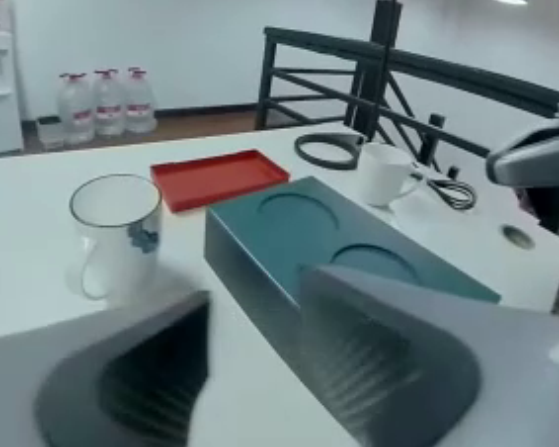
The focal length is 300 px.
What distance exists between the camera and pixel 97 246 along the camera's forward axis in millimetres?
211

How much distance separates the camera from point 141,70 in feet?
6.84

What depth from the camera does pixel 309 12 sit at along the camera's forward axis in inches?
107.13

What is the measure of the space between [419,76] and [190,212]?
0.87m

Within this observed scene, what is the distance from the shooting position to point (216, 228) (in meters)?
0.28

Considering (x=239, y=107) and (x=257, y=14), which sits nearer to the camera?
(x=257, y=14)

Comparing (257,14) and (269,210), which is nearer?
(269,210)

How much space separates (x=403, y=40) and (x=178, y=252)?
15.051 ft

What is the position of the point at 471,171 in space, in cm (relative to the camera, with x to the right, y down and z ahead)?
(275.6, -60.4, 394.7)

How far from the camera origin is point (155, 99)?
2.43 meters

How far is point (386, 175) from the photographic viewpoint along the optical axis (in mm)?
433

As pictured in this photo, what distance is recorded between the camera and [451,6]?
378.3 centimetres

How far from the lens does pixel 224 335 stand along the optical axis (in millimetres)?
265

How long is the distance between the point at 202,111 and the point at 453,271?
2.90 m

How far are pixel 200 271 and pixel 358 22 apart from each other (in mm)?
3983

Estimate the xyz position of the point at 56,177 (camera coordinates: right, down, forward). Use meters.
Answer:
(-0.337, -0.052, 0.380)

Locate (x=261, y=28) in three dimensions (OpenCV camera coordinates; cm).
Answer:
(-14.7, -194.1, 256.4)

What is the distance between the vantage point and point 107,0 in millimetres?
1675

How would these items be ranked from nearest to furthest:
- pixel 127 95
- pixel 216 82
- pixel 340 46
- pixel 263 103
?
pixel 340 46, pixel 263 103, pixel 127 95, pixel 216 82

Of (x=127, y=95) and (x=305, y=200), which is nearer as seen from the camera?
(x=305, y=200)

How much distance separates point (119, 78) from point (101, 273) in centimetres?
247.3

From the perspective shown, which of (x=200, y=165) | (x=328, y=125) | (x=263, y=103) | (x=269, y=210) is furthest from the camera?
(x=263, y=103)

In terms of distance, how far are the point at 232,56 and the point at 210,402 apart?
298.1cm
